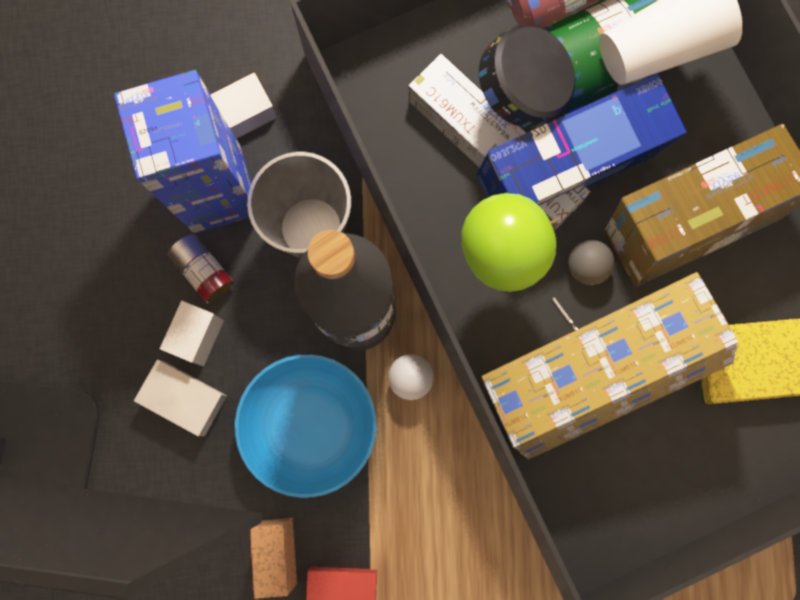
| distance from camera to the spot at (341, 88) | 939 mm. |
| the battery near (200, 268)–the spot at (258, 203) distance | 95 mm. |
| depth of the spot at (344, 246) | 611 mm. |
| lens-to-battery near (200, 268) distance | 884 mm. |
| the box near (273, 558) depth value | 809 mm. |
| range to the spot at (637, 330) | 795 mm. |
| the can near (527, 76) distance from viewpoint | 802 mm. |
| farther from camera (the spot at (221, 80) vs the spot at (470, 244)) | The spot at (221, 80). |
